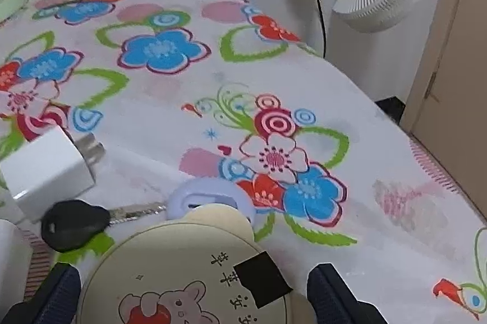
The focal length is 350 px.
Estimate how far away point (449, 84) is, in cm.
90.4
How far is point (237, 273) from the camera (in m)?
0.11
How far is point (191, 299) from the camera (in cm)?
11.0
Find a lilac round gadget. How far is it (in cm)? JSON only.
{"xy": [198, 191], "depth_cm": 17.5}
